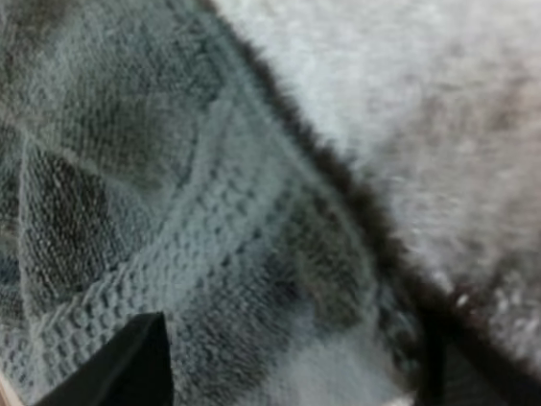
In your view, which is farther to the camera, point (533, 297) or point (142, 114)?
point (142, 114)

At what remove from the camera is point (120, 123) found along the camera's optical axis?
16.0 cm

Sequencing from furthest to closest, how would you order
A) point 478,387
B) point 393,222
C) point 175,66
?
point 175,66 → point 393,222 → point 478,387

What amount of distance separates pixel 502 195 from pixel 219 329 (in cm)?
8.1

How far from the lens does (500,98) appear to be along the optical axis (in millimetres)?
90

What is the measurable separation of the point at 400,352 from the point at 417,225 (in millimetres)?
25

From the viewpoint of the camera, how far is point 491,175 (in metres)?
0.094

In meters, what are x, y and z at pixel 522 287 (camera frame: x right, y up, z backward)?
(0.041, -0.014, -0.095)

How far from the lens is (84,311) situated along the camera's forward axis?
190 millimetres

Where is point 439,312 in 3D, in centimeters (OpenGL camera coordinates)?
(3.2, -2.0, -10.9)

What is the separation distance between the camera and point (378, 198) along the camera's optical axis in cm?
11.2

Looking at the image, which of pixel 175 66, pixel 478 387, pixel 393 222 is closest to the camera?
pixel 478 387

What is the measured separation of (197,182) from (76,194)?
62 millimetres

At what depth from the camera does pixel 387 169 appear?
10.9 cm

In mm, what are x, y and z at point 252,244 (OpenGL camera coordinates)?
(-4, -10, -134)

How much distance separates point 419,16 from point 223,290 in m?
0.079

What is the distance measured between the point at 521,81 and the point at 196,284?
0.309 feet

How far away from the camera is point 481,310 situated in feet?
0.336

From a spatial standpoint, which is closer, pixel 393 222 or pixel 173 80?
pixel 393 222

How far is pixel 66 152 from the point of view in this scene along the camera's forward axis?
0.179 metres

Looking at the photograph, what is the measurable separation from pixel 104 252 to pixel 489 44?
0.451 feet

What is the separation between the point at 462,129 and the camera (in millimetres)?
95

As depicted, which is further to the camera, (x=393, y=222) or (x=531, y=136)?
(x=393, y=222)
